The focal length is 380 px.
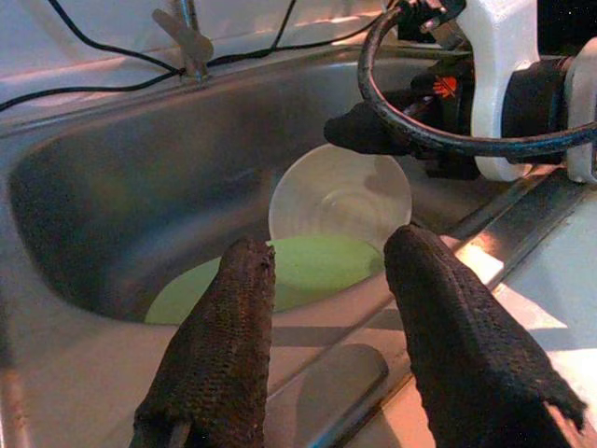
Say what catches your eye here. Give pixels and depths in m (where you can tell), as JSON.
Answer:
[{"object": "plate", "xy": [308, 271]}, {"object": "white bowl", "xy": [340, 197], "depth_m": 0.453}]

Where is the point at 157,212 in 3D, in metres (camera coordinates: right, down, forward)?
(-0.165, -0.016, 0.436)

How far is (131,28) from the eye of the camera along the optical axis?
17.07 inches

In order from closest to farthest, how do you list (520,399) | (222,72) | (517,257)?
(520,399) < (517,257) < (222,72)

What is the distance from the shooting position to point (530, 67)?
0.542 ft

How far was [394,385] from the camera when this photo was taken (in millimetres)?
106

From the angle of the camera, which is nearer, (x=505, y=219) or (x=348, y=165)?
(x=505, y=219)

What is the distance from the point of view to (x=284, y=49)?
57.3 centimetres

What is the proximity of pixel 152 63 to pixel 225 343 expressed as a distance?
1.578 feet

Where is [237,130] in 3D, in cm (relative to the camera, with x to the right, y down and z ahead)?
(-7.9, -12.1, 47.8)

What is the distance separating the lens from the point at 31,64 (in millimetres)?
399

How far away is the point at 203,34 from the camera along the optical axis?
1.663 feet

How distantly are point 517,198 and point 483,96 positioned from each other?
0.167 feet

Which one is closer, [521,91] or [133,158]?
[521,91]

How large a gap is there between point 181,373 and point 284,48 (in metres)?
0.593

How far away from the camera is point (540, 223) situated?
0.165 meters

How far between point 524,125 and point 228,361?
168 mm

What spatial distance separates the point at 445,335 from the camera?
6.7 cm
